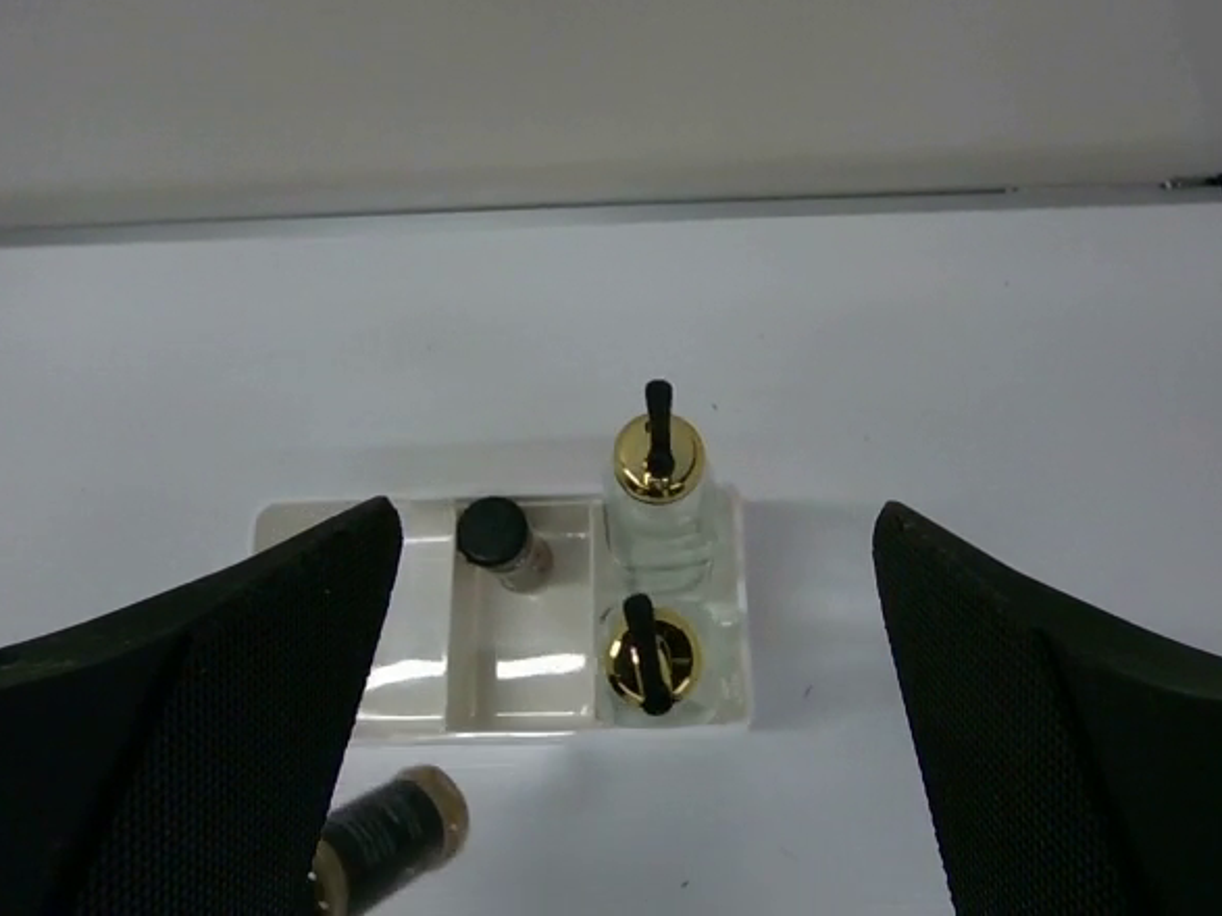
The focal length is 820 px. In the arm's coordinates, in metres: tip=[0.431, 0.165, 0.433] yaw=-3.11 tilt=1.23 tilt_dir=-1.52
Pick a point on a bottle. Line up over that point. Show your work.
Bottle: pixel (663, 511)
Where the gripper would land: (682, 611)
Gap right in the picture ≈ -0.010 m
Gap up in the picture ≈ 0.043 m
Picture right, in the arm's axes = (cos(yaw), sin(yaw)) = (cos(-3.11), sin(-3.11)) = (-1.000, -0.032)
Picture up, in the arm's axes = (-sin(yaw), cos(yaw)) = (0.032, -1.000)
Move = gap right × picture right + gap up × picture up = -0.010 × (-1.000, -0.032) + 0.043 × (0.032, -1.000) = (0.011, -0.043) m
Goal = tip + move = (0.431, 0.165) + (0.011, -0.043) = (0.442, 0.122) m
Distance to move = √(0.011² + (-0.043)²) = 0.044 m
Lined up to begin with (within 0.02 m)? 0.044 ≥ 0.02, so no
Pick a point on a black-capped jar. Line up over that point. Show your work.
Black-capped jar: pixel (496, 540)
Where the gripper would land: (682, 611)
Gap right in the picture ≈ -0.113 m
Gap up in the picture ≈ 0.058 m
Picture right, in the arm's axes = (cos(yaw), sin(yaw)) = (cos(-3.11), sin(-3.11)) = (-1.000, -0.032)
Picture up, in the arm's axes = (-sin(yaw), cos(yaw)) = (0.032, -1.000)
Move = gap right × picture right + gap up × picture up = -0.113 × (-1.000, -0.032) + 0.058 × (0.032, -1.000) = (0.115, -0.054) m
Goal = tip + move = (0.431, 0.165) + (0.115, -0.054) = (0.546, 0.111) m
Distance to move = √(0.115² + (-0.054)²) = 0.127 m
Lined up to begin with (within 0.02 m)? 0.127 ≥ 0.02, so no
